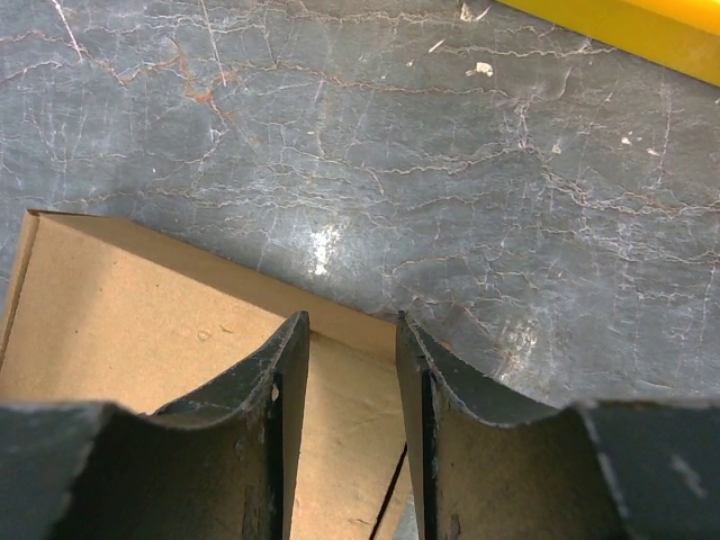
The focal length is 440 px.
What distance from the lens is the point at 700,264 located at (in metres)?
0.168

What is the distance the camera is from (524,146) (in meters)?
0.182

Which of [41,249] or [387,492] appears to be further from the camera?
[41,249]

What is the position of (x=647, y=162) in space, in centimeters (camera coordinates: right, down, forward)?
(11.4, -4.3, 17.2)

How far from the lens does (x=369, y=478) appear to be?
149 millimetres

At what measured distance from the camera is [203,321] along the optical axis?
0.536 ft

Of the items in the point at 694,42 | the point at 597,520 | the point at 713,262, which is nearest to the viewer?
the point at 597,520

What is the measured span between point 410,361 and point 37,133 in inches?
9.99

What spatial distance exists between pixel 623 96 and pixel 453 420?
0.546 ft

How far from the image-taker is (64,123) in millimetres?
239

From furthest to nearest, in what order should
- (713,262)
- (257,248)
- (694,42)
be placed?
(257,248) → (713,262) → (694,42)

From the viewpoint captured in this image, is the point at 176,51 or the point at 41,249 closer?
the point at 41,249

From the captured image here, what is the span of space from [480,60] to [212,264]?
0.146 m

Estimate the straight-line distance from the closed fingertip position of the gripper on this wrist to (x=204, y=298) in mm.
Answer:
57

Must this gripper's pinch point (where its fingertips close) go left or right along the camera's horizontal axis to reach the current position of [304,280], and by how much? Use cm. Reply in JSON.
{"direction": "left", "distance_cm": 2.3}

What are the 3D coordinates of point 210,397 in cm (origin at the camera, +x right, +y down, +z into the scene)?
(-2.7, 2.4, 8.1)

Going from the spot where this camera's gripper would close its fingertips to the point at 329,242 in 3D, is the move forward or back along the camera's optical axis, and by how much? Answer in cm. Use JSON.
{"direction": "forward", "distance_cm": 5.5}

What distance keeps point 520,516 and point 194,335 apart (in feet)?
0.458

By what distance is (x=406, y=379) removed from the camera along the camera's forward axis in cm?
12.1

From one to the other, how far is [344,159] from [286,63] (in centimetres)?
5.5

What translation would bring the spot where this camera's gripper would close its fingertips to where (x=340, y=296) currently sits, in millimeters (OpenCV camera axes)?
(-6, -6, 54)

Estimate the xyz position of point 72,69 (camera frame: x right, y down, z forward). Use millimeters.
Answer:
(-156, -110, 237)

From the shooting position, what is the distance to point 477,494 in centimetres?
6.1

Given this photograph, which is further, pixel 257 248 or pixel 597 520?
pixel 257 248

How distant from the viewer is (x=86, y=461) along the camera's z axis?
0.032 metres

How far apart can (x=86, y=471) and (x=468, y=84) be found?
0.193 metres

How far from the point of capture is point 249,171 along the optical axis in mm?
213
